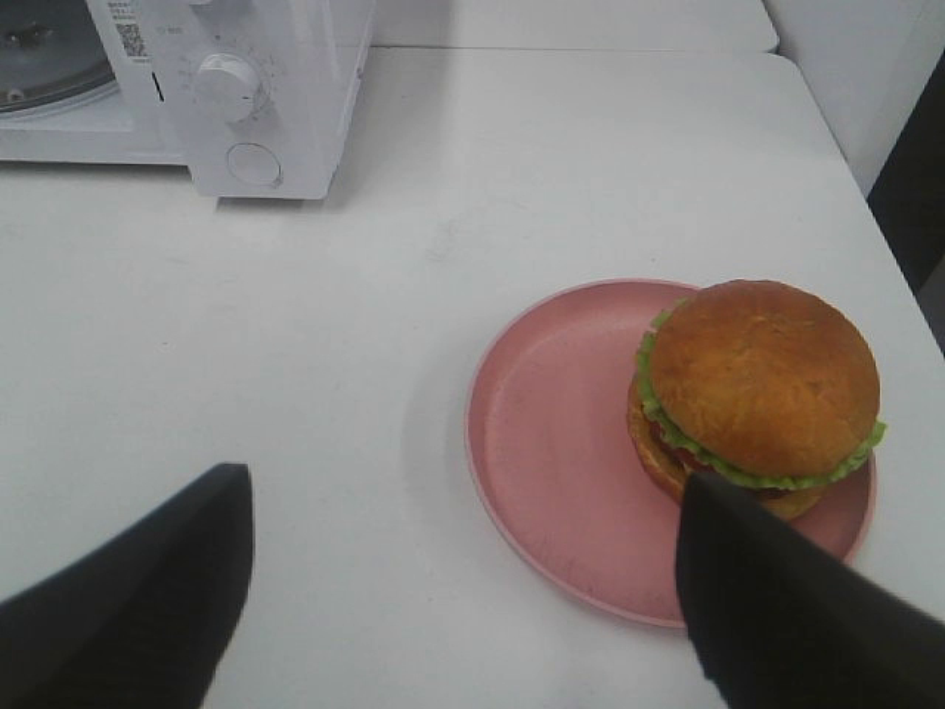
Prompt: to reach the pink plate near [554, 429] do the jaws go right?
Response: yes

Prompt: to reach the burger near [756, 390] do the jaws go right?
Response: yes

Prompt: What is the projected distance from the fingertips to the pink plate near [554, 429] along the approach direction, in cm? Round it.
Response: ~26 cm

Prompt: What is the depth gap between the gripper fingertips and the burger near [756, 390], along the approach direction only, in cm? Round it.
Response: ~18 cm

